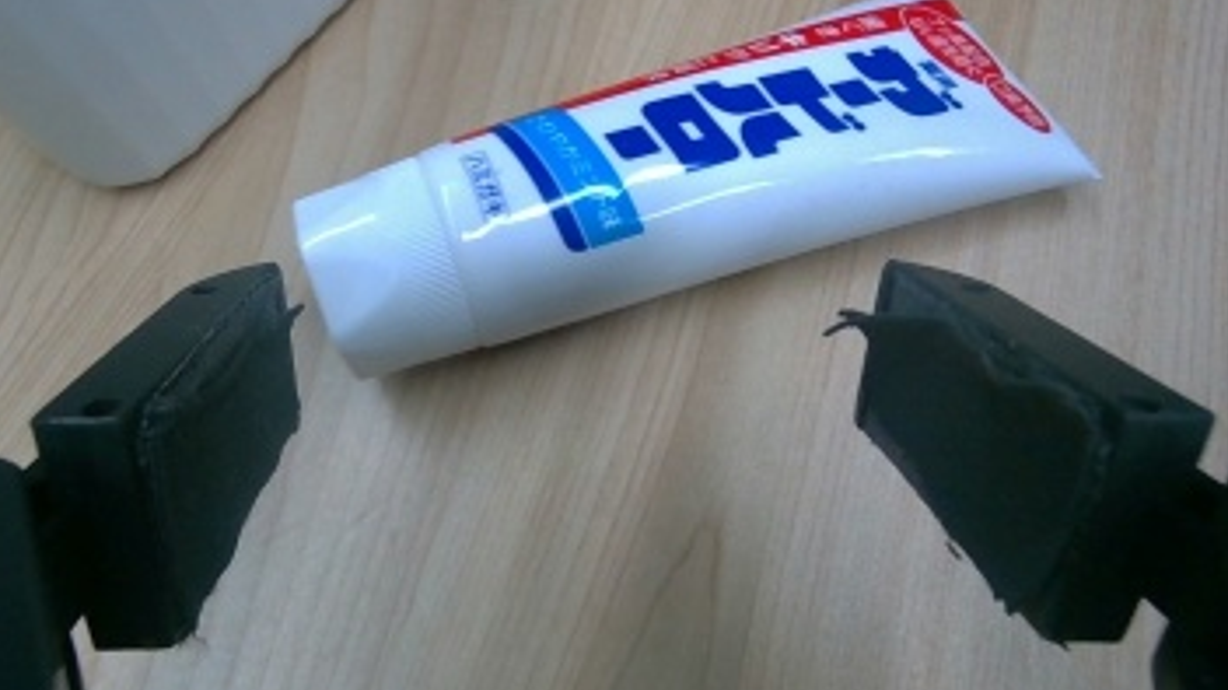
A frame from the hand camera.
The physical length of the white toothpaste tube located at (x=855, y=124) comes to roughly 147mm.
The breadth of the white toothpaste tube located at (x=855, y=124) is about 41mm.
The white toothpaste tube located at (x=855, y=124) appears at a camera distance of 147mm.
